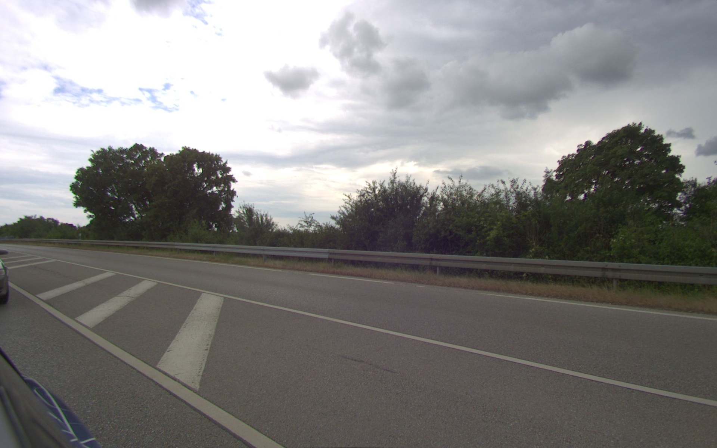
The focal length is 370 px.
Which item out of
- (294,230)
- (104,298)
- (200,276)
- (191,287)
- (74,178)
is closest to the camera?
(104,298)

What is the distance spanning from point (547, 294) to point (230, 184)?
30414mm

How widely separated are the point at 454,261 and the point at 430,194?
4.31m

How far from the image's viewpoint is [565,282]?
948cm

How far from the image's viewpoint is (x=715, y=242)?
8.09m

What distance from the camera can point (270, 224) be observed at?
19.5 metres

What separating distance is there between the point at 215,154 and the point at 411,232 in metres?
27.4

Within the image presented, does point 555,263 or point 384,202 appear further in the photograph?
point 384,202

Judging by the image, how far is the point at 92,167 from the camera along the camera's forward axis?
3563cm

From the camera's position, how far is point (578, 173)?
26332 mm

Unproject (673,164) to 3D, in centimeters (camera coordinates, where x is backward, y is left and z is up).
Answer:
(-2486, -2141, 380)

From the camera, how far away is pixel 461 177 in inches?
486

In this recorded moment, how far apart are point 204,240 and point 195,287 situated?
1501cm

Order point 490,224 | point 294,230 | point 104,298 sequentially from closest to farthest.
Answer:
1. point 104,298
2. point 490,224
3. point 294,230

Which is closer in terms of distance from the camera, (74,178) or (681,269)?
(681,269)

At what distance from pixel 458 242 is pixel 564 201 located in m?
3.28

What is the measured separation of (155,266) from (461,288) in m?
12.6

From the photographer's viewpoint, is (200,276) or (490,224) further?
(200,276)

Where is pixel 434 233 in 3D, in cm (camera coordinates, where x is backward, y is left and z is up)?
(-1209, -264, -34)

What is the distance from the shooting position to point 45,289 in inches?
372

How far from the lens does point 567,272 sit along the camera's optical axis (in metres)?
8.04

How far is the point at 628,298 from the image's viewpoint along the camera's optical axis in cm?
708

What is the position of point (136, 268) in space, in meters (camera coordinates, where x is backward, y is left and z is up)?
(-14.53, 8.46, -1.74)
